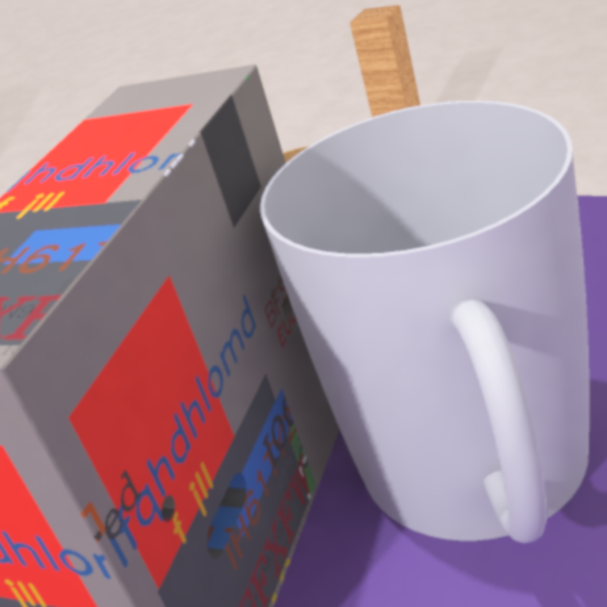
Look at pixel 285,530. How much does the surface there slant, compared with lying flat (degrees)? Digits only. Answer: 90
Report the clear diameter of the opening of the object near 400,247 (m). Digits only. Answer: 0.09
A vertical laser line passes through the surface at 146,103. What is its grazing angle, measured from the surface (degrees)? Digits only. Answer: 90
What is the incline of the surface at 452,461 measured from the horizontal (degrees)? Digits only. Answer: 86
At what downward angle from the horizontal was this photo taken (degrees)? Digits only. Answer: 33
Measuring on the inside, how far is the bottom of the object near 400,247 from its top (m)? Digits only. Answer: 0.12
